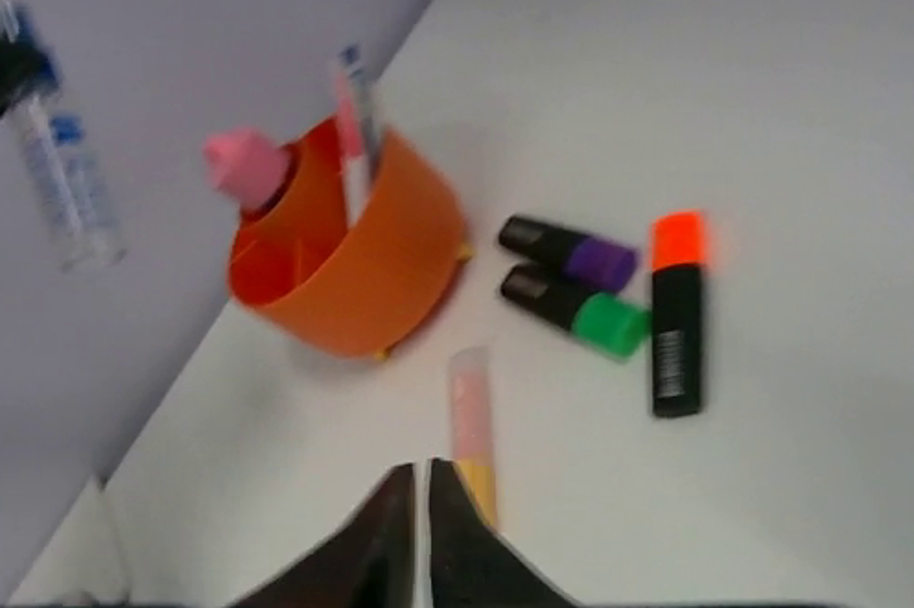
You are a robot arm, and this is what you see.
- From the fingertips, how far forward (along the gripper axis) is the blue-capped bottle? In inches, please.
= 9.2
- Is the orange container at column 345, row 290 positioned less than 30 in from the arm's fingertips?
= Yep.
- Is the blue-capped bottle on the gripper's right or left side?
= left
